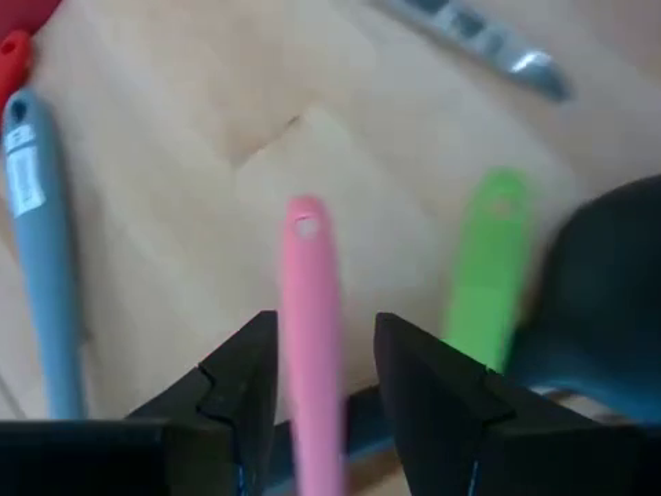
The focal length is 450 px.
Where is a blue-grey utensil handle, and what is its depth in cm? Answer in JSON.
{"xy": [33, 172], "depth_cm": 18.0}
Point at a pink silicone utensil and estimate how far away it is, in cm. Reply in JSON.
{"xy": [316, 452], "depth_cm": 12.9}
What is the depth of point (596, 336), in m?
0.122
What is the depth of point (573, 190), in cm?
15.5
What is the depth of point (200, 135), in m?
0.185
